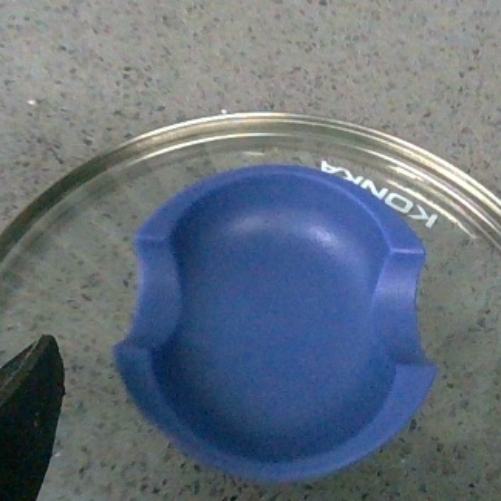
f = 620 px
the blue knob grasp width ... 4.8 cm
